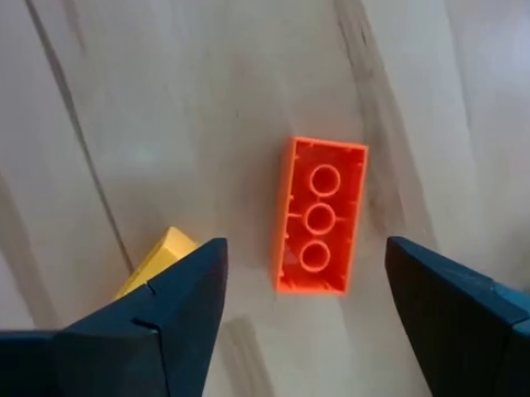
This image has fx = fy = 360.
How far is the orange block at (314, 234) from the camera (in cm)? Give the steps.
Real size ~ 6.3 cm
Edge pixels: (306, 293), (327, 141)
Size in the image = sqrt((327 - 306)**2 + (293 - 141)**2) = 153 px
Distance = focal length * real size / size in the image = 360 * 6.3 / 153 = 14.8 cm
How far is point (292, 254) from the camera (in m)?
0.151
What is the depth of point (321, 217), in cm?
15.1
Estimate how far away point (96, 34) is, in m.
0.143
